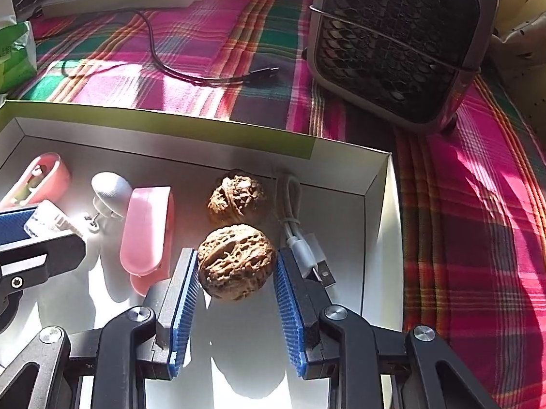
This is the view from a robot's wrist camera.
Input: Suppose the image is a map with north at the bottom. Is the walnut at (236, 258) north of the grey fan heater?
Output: yes
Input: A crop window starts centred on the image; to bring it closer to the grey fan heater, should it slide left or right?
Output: right
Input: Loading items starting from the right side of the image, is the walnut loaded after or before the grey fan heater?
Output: after
